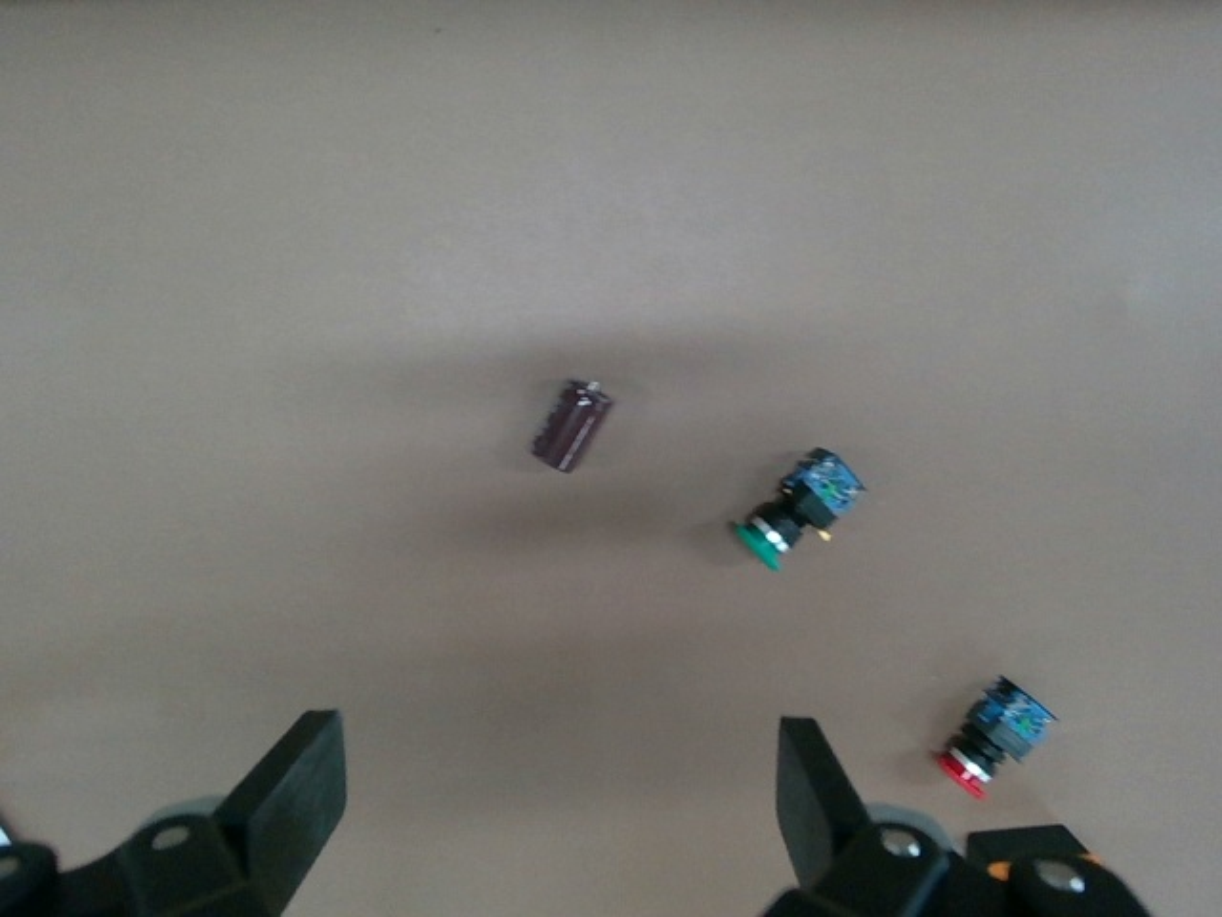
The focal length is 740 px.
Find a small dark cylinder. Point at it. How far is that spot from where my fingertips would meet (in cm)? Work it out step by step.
Where the fingertips would meet: pixel (567, 730), depth: about 16.4 cm
Small dark cylinder: pixel (569, 426), depth: about 43.9 cm
Ahead = object depth - fingertip depth = 43.9 - 16.4 = 27.5 cm
Right of the fingertips: about -1.6 cm
Down from the fingertips: about -8.0 cm
Distance = sqrt(ahead^2 + right^2 + down^2) = sqrt(27.5^2 + (-1.6)^2 + (-8.0)^2) = 28.7 cm
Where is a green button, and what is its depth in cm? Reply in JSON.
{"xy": [797, 509], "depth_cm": 45.9}
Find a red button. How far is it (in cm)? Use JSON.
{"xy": [993, 734], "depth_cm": 49.5}
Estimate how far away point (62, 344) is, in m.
0.437
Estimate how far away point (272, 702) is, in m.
0.492
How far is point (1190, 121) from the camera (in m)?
0.443
